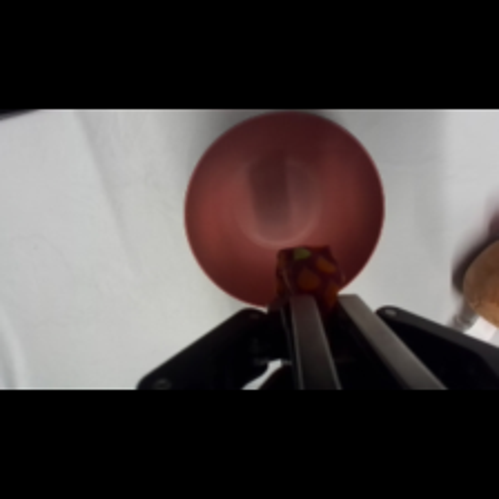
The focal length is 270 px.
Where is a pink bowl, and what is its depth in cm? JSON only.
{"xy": [270, 183], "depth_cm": 28.0}
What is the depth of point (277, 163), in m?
0.273
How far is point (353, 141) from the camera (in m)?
0.213
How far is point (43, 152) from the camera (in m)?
0.279
